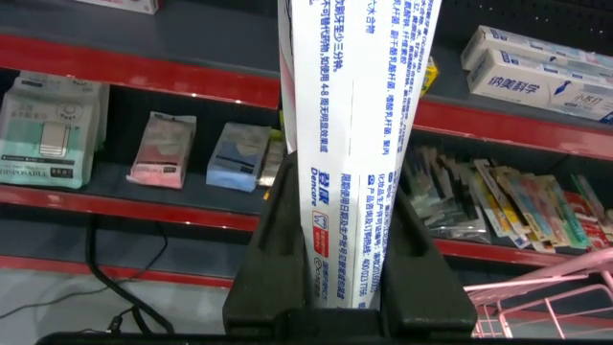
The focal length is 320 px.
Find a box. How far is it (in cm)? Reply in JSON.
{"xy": [511, 78], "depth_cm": 42.9}
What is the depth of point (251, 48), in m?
0.44
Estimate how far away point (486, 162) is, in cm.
90.5
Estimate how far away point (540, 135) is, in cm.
45.9
